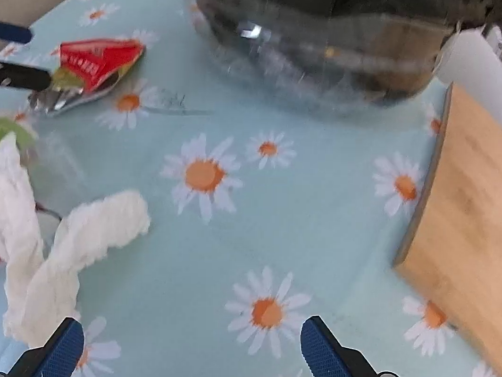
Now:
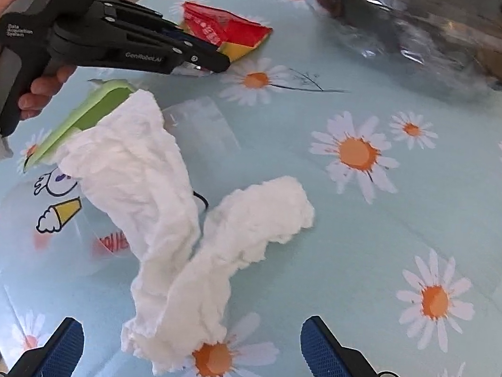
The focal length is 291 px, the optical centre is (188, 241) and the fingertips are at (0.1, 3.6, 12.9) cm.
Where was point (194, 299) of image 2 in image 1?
[48, 293]
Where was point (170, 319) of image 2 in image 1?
[31, 310]
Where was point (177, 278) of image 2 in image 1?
[32, 280]
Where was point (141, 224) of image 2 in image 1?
[5, 238]
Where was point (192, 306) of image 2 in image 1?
[48, 298]
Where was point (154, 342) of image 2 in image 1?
[24, 328]
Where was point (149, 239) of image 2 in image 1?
[8, 250]
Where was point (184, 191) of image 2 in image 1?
[30, 212]
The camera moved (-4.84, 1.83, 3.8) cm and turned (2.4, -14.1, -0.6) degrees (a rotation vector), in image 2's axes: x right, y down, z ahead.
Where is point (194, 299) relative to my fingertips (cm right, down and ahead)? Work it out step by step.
In image 1: (48, 293)
Lens distortion: too large to triangulate
Estimated depth ≈ 13.3 cm
Right of the camera = (x - centre x) * depth / focal length = (194 - 188) * 13.3 / 291 = 0.3 cm
Down from the camera = (y - centre y) * depth / focal length = (299 - 241) * 13.3 / 291 = 2.7 cm
From the fingertips = (right, down, depth) - fingertips = (0.3, 2.7, 13.3) - (0.1, 3.6, 12.9) = (0.2, -0.9, 0.4) cm
Would the fingertips close on that exact spot? maybe
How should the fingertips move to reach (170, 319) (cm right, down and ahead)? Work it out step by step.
In image 1: (31, 310)
Lens distortion: too large to triangulate
Estimated depth ≈ 13.0 cm
Right of the camera = (x - centre x) * depth / focal length = (170 - 188) * 13.0 / 291 = -0.8 cm
Down from the camera = (y - centre y) * depth / focal length = (319 - 241) * 13.0 / 291 = 3.5 cm
From the fingertips = (right, down, depth) - fingertips = (-0.8, 3.5, 13.0) - (0.1, 3.6, 12.9) = (-0.9, -0.1, 0.1) cm
Would the fingertips close on that exact spot? yes
